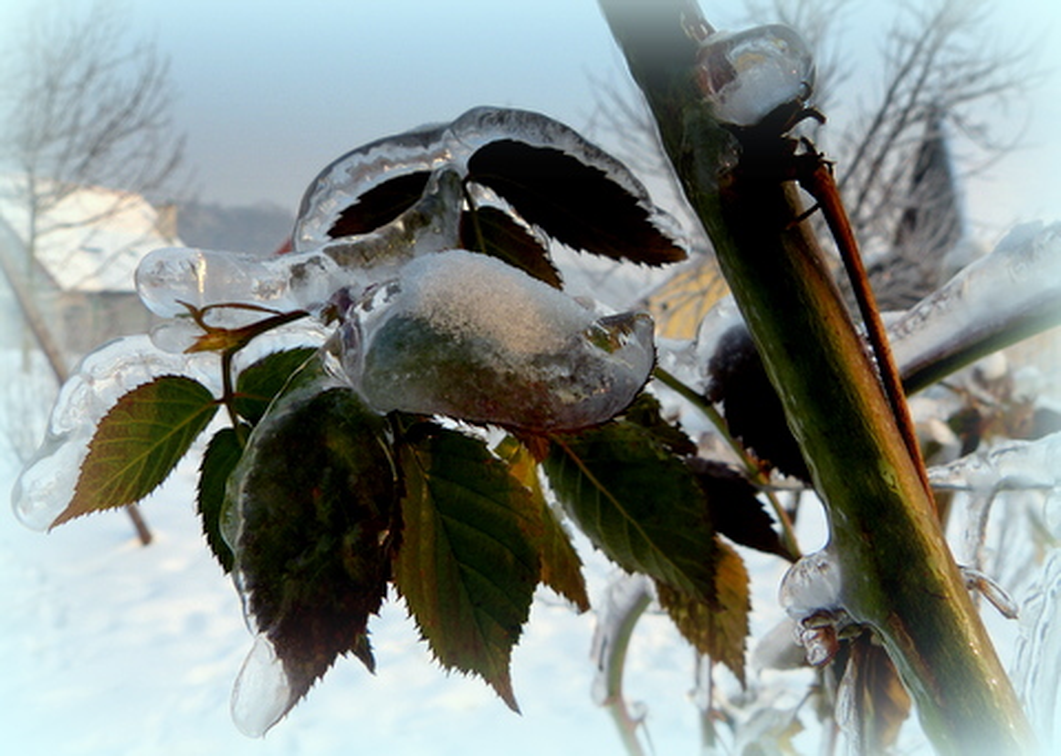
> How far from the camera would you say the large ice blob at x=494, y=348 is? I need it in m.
0.150 m
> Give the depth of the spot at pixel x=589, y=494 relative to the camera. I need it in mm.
204 mm
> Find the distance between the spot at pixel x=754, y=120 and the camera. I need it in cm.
15.6 cm
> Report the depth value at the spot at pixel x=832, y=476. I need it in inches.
6.4 in
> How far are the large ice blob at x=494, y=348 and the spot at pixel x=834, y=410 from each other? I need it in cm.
4.8 cm
